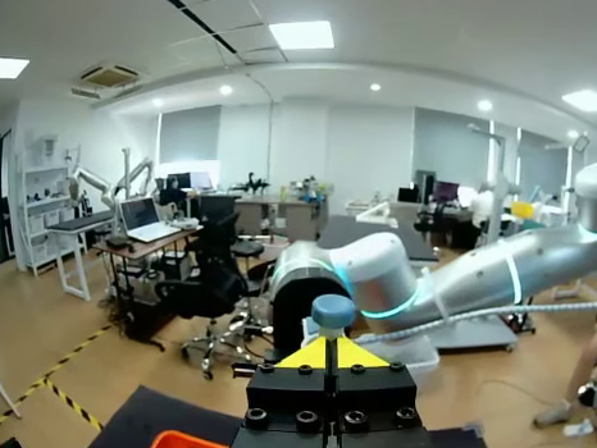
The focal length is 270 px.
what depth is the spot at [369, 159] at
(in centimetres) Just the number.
466.8
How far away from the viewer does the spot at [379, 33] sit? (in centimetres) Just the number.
211.7
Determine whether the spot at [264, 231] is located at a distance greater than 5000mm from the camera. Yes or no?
No.
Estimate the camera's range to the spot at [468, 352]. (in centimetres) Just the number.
153.2
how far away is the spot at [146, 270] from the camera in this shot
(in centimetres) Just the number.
217.3
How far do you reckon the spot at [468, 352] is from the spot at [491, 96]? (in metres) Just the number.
3.410
